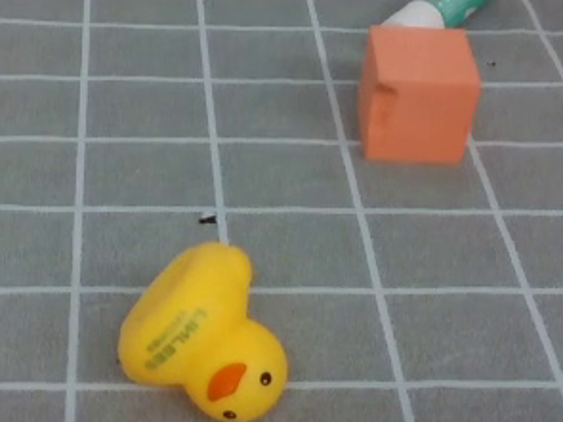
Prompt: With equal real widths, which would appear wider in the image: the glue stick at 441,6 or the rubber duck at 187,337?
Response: The rubber duck

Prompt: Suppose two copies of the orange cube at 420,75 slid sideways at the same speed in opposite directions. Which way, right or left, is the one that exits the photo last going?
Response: Left

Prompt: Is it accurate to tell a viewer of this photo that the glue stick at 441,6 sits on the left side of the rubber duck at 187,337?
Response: No

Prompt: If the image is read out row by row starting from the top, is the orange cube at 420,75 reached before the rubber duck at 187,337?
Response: Yes

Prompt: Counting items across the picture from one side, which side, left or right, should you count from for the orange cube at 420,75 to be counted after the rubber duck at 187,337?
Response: Left

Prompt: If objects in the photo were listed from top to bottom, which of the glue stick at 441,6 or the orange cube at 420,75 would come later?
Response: The orange cube

